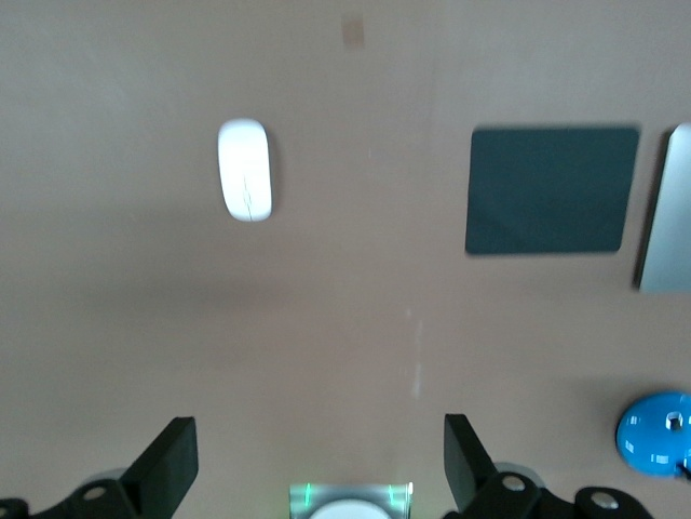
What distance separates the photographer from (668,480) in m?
0.68

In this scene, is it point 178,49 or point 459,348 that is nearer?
point 178,49

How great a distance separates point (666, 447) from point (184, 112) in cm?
81.4

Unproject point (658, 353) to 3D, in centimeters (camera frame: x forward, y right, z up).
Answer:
(60.2, 44.9, -12.9)

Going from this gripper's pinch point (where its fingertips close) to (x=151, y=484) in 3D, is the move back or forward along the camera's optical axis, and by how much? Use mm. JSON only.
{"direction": "back", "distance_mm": 48}

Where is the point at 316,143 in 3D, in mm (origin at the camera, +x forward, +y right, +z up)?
(503, -38, 145)

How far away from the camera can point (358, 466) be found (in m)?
0.65

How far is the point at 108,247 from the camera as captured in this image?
537mm

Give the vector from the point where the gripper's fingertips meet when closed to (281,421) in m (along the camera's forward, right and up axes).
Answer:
(0.460, -0.091, -0.172)

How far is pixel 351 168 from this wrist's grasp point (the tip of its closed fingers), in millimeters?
393

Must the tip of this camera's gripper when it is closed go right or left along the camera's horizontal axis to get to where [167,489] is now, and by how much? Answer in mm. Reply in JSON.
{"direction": "left", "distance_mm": 45}

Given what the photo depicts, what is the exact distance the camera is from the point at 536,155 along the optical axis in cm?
51.2

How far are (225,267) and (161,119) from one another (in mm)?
194

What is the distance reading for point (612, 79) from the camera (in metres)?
0.49

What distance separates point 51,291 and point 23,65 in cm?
27.5

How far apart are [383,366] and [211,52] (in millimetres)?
454

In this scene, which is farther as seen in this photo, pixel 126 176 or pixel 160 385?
pixel 160 385

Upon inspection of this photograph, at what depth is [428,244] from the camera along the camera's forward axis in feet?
1.79

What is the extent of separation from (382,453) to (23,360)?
53.8 cm

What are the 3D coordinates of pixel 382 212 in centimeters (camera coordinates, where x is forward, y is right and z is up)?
(53.1, 4.3, 6.5)

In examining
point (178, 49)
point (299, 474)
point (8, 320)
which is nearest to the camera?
point (178, 49)

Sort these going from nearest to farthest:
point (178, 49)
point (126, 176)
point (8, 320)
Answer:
point (178, 49), point (126, 176), point (8, 320)

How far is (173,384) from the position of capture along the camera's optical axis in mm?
601

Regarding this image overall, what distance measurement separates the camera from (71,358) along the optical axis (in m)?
0.58

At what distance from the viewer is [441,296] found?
56.7 cm

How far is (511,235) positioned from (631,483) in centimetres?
48.7

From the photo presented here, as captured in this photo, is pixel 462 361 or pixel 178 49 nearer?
pixel 178 49
